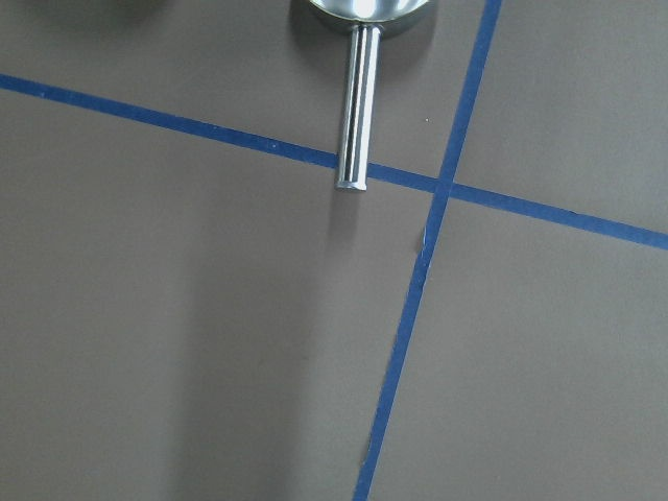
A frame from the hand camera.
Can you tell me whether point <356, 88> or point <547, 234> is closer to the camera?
point <356, 88>
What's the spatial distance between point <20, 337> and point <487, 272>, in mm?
339
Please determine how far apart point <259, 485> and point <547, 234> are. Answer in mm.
269
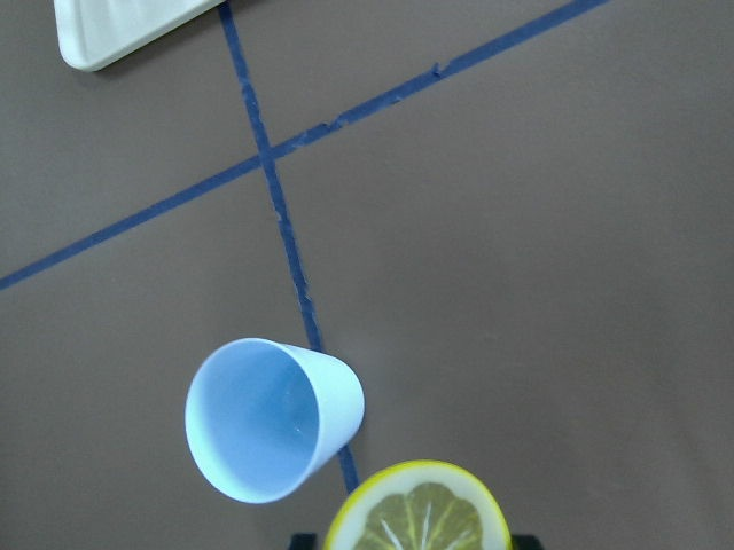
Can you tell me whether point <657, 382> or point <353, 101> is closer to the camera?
point <657, 382>
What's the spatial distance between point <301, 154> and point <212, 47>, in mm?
121
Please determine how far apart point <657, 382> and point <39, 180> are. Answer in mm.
482
